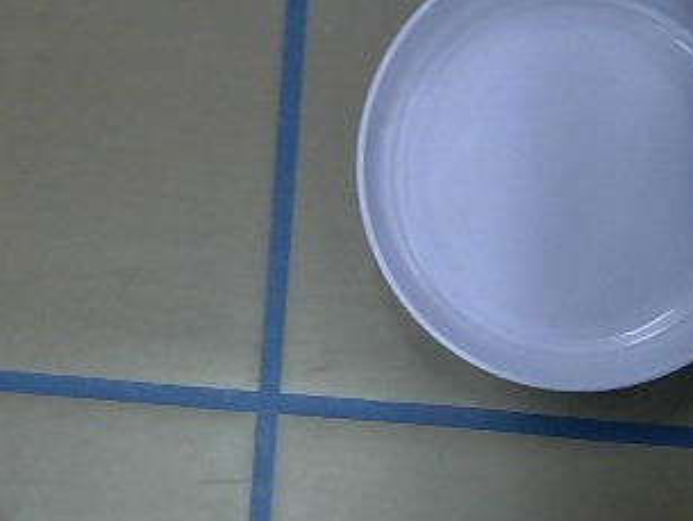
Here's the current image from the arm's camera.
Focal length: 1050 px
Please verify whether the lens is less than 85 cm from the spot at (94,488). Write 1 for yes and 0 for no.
1
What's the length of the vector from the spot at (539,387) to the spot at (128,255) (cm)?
20.2 cm
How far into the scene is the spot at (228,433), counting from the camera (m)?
0.500 m
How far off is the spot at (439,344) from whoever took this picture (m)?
0.492 m
